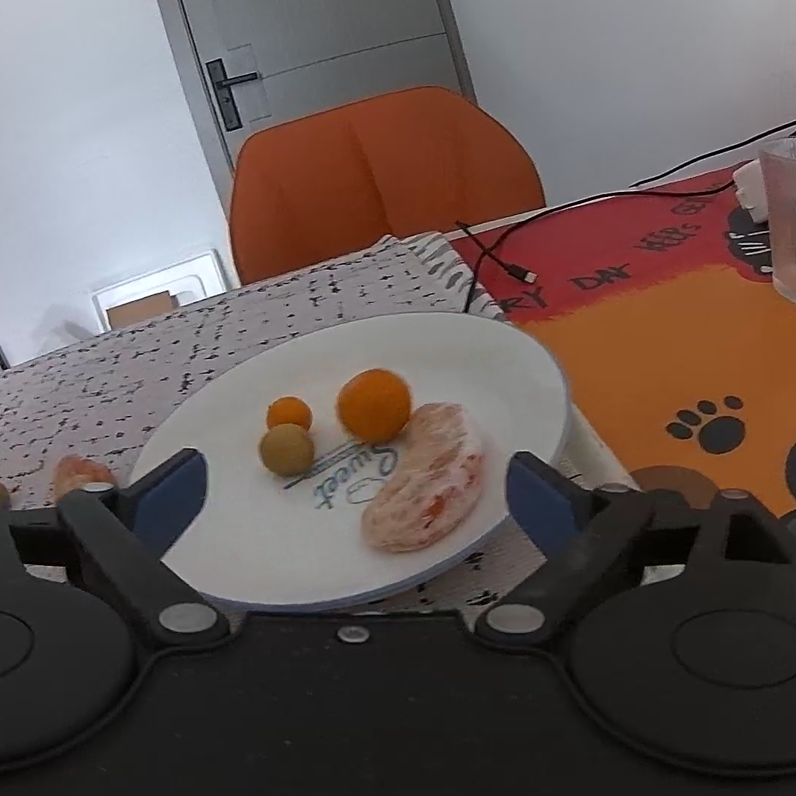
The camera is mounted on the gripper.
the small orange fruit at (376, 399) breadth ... 3.6 centimetres.
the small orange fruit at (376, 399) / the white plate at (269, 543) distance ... 8.4 centimetres.
